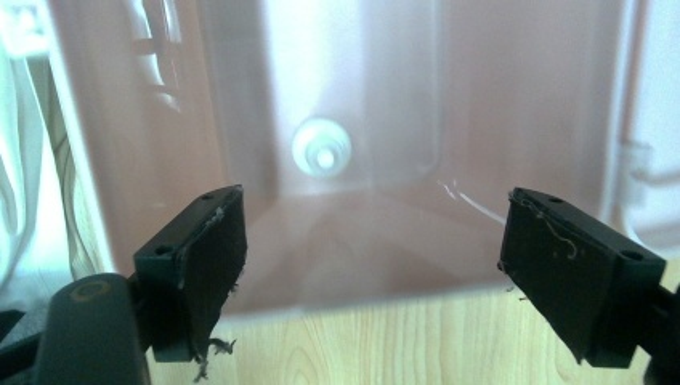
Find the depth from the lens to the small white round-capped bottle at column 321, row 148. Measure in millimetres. About 225 mm
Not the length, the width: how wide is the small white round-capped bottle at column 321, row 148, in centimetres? About 3.7 cm
